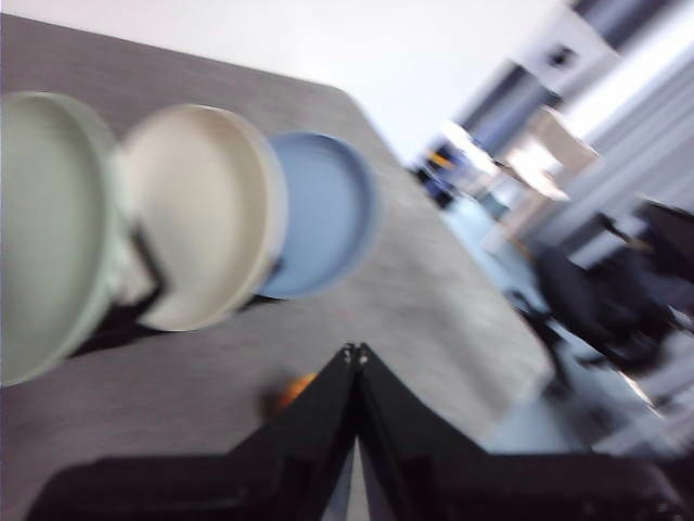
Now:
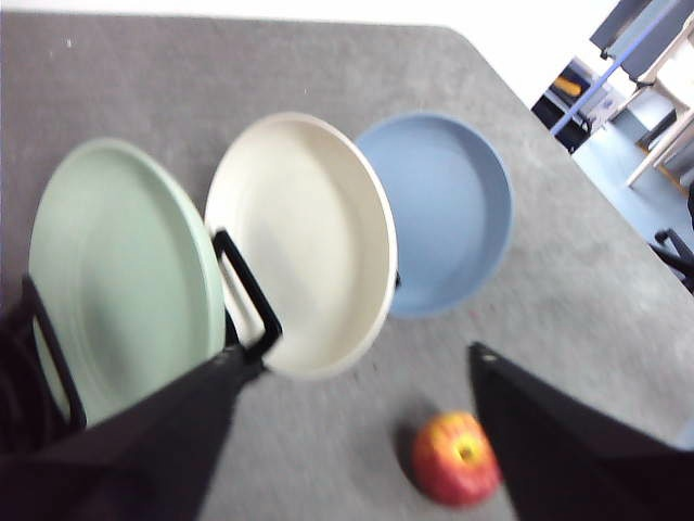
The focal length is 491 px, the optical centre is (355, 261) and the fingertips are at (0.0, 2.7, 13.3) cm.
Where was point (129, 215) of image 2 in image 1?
[45, 161]
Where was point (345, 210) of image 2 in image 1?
[238, 194]
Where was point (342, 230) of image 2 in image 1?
[235, 208]
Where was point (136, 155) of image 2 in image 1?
[62, 107]
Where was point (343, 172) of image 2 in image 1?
[242, 158]
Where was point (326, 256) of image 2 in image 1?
[219, 229]
